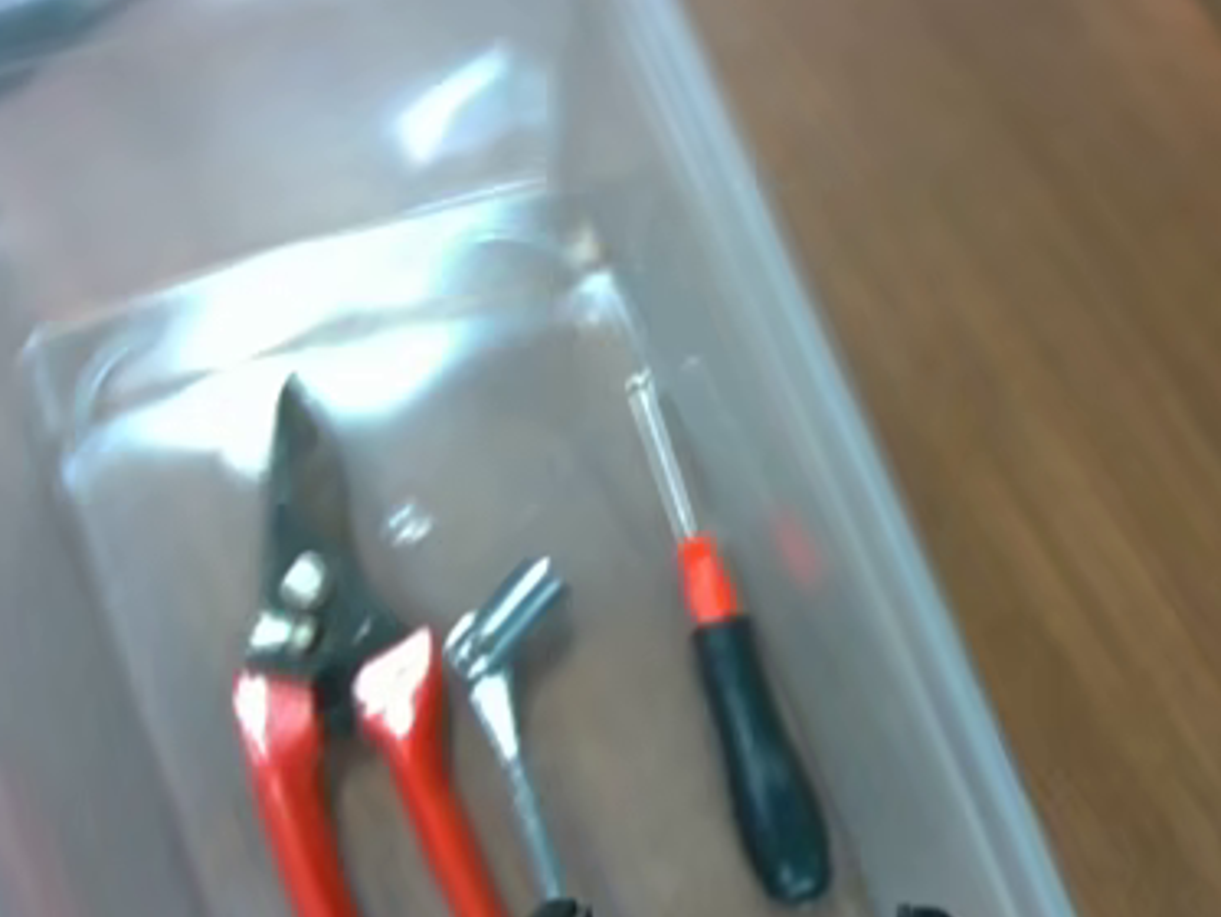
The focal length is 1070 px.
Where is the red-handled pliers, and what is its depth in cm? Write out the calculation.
Pixel: (345, 673)
Opposite edges: (242, 741), (439, 691)
Size in the image = √((439 - 242)² + (741 - 691)²) = 203 px
True size ≈ 4.8 cm
Distance = focal length × true size / size in the image = 1070 × 4.8 / 203 = 25.3 cm
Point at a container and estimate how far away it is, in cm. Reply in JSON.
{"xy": [96, 204], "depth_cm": 29.3}
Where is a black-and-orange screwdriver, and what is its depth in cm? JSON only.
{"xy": [774, 797], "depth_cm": 27.4}
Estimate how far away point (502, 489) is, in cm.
29.8
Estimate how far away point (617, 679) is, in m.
0.293
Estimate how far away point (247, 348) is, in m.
0.293
